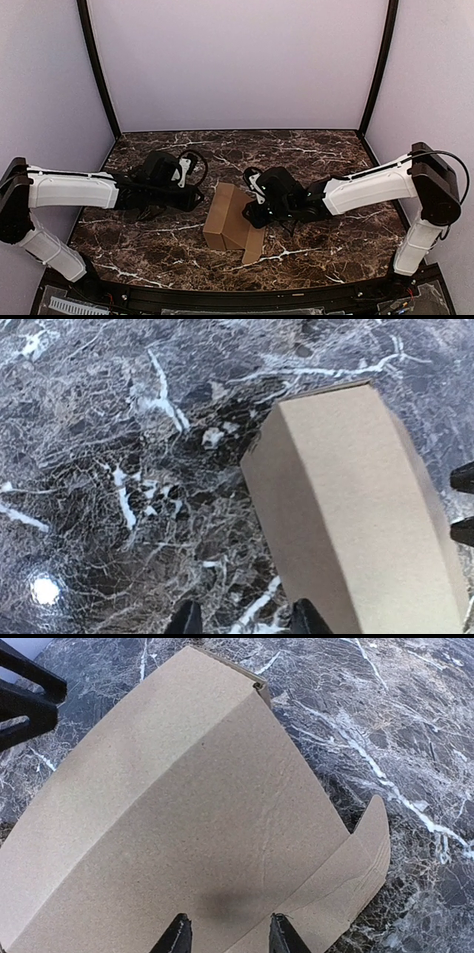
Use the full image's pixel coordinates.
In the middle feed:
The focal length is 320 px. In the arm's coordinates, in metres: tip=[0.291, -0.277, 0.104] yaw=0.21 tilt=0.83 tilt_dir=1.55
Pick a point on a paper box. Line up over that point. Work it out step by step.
Paper box: at (364, 527)
Where the gripper would land: (210, 591)
Offset right in the image ≈ 0.047 m
Offset up in the image ≈ 0.029 m
Image right, in the arm's axes = (cos(yaw), sin(yaw)) = (cos(0.21), sin(0.21)) = (0.978, 0.208)
Image up, in the arm's axes = (-sin(yaw), cos(yaw)) = (-0.208, 0.978)
Move = offset right * image right + offset up * image up = 0.047 * (0.978, 0.208) + 0.029 * (-0.208, 0.978) = (0.040, 0.038) m
Target = tip + move = (0.291, -0.277) + (0.040, 0.038) = (0.331, -0.239) m
Length of the move = sqrt(0.040^2 + 0.038^2) = 0.055 m
Already lined up (within 0.02 m)? 0.055 >= 0.02, so no
